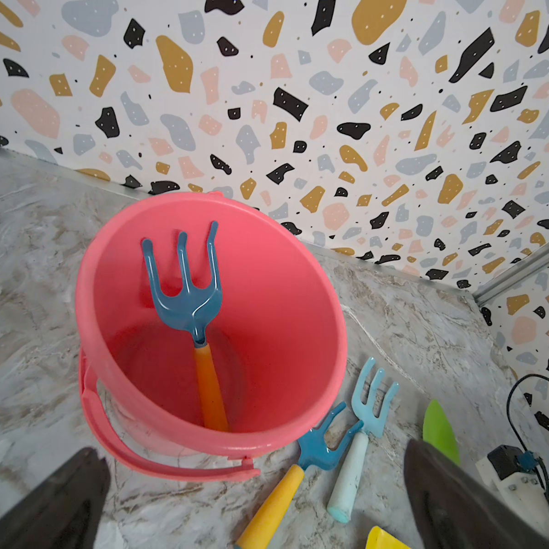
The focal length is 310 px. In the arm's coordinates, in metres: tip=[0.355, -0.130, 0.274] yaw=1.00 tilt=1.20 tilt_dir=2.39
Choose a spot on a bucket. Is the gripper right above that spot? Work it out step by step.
Bucket: at (278, 330)
Where the gripper would land: (141, 525)
Error right in the image ≈ 0.096 m
Error up in the image ≈ 0.157 m
Image right, in the arm's axes = (cos(yaw), sin(yaw)) = (cos(1.00), sin(1.00)) = (0.540, 0.841)
Image up, in the arm's axes = (-sin(yaw), cos(yaw)) = (-0.841, 0.540)
Move = error right · image right + error up · image up = 0.096 · (0.540, 0.841) + 0.157 · (-0.841, 0.540) = (-0.080, 0.166) m
Target = tip + move = (0.355, -0.130) + (-0.080, 0.166) = (0.275, 0.036) m
Distance to move = √((-0.080)² + 0.166²) = 0.184 m
Lined up (within 0.02 m)? 0.184 ≥ 0.02, so no
